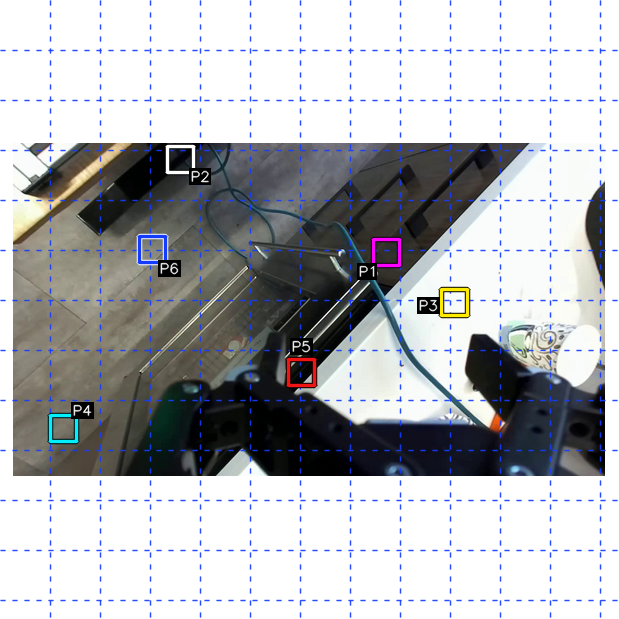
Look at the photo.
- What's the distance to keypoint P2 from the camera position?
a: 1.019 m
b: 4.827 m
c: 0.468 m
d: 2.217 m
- a
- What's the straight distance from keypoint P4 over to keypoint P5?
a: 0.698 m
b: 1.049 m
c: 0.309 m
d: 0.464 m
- b
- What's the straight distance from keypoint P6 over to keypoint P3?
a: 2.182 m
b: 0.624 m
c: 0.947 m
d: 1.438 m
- c
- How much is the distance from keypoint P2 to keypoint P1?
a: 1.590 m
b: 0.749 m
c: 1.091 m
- b
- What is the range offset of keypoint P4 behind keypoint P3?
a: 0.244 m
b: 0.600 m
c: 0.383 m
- b
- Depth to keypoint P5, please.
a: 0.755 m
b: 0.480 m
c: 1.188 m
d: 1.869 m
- b
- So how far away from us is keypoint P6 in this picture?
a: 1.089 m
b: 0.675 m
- a
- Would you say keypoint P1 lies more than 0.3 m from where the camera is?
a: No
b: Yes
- b
